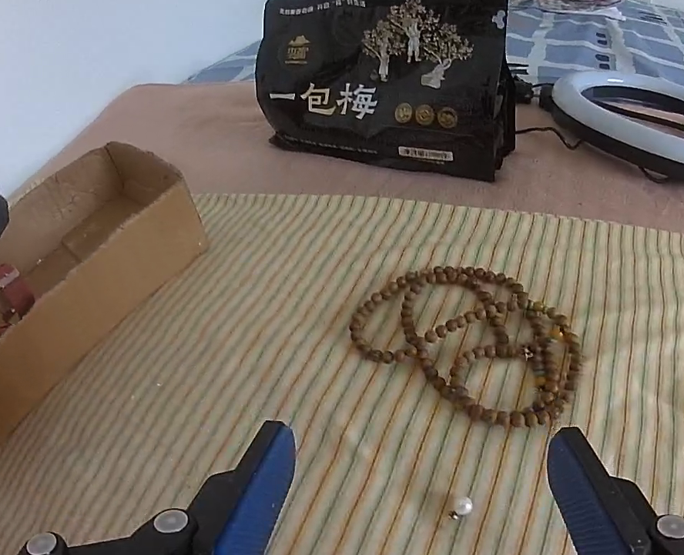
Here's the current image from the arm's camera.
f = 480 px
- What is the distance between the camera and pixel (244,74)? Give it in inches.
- The camera sees pixel (244,74) at a depth of 28.6in.
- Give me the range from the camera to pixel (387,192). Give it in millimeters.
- Measured from the camera, pixel (387,192) is 368mm away.
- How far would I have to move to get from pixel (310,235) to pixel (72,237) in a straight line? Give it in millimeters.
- Measured in 3D, the distance from pixel (310,235) to pixel (72,237) is 241mm.
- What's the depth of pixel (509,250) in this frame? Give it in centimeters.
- In camera coordinates, pixel (509,250) has a depth of 29.0cm.
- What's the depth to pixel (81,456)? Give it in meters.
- Looking through the camera, pixel (81,456) is about 0.234m away.
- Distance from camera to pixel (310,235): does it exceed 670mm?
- no
